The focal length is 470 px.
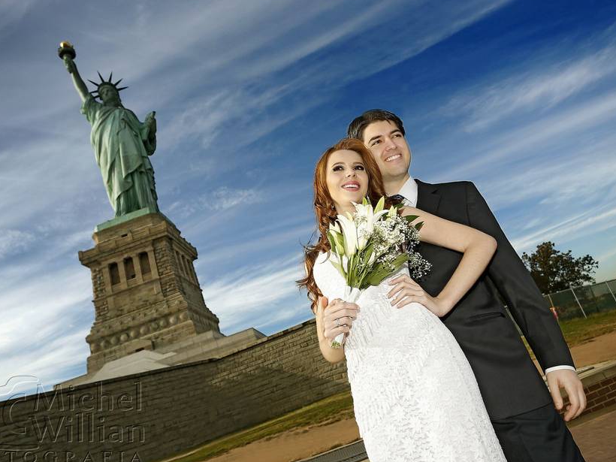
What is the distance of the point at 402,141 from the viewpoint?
2863 millimetres

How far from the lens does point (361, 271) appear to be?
232 centimetres

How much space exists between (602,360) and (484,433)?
41.0 feet

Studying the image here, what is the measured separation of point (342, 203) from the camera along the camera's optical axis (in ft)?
8.71

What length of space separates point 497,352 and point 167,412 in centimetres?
1841

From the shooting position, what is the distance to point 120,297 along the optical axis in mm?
28649

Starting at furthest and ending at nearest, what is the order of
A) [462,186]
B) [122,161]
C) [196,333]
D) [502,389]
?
[122,161]
[196,333]
[462,186]
[502,389]

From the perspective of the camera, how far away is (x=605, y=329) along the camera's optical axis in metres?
18.8

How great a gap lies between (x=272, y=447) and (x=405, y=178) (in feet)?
39.6

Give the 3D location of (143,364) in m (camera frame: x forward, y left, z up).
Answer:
(21.42, 7.38, -6.02)

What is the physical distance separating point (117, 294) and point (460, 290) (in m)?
29.4

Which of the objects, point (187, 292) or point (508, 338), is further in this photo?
point (187, 292)

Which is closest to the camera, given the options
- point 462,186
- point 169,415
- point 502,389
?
point 502,389

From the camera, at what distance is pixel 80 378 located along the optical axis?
2411 cm

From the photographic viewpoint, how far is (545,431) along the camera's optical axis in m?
2.05

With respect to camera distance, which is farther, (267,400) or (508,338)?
(267,400)

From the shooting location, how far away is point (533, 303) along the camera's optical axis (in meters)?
2.26

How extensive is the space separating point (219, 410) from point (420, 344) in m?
19.7

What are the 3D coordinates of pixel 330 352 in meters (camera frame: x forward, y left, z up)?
(2.36, -0.12, -0.61)

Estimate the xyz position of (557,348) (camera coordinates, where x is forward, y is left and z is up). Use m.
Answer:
(2.18, -1.17, -0.55)

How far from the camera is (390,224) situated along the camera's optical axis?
2.27m

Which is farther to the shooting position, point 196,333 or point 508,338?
point 196,333

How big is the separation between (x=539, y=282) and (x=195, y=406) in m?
36.9
